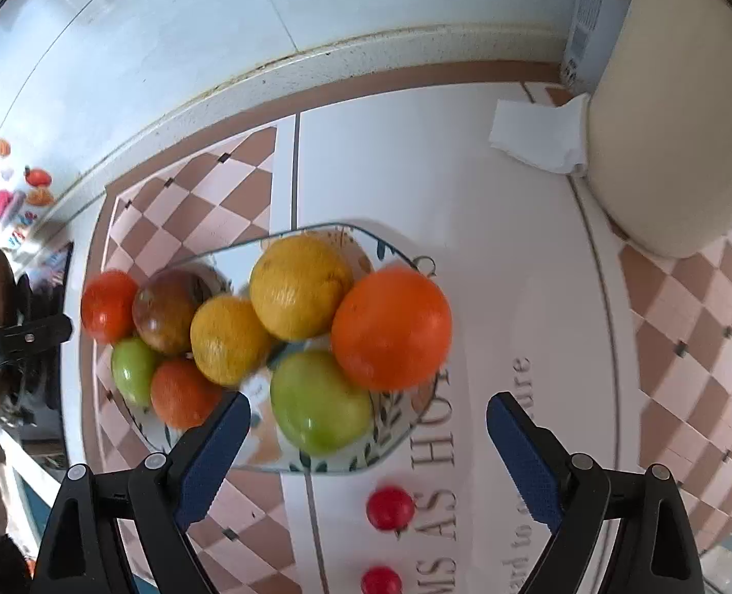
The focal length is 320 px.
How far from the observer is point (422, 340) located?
13.7 cm

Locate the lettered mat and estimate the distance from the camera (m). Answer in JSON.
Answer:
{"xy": [498, 267], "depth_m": 0.202}

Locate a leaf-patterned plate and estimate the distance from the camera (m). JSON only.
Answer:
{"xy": [349, 464], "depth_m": 0.169}

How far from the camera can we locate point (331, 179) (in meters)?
0.246

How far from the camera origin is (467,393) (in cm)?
18.9

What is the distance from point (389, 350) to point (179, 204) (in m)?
0.286

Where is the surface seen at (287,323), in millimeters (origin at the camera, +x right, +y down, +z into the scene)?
(-42, 14, 165)

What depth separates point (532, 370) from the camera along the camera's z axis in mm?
183

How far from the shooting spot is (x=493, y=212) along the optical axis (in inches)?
8.32

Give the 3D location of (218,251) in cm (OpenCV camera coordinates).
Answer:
(-11.2, -3.5, 22.1)

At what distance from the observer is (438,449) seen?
0.607 feet

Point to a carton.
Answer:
(590, 17)

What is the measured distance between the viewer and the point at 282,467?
0.575 feet

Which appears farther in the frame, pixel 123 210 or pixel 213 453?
pixel 123 210

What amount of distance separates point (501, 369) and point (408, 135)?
0.647 ft

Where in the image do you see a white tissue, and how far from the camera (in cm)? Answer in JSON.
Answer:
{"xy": [539, 134], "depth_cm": 20.5}

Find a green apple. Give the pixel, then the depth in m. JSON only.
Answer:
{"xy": [318, 400], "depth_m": 0.150}

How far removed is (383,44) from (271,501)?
411 mm

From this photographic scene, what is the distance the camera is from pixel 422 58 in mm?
249

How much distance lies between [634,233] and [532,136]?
11.1 centimetres

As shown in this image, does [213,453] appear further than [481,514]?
No

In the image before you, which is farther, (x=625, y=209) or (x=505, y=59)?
(x=505, y=59)

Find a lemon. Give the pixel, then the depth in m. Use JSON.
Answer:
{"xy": [300, 288], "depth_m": 0.159}
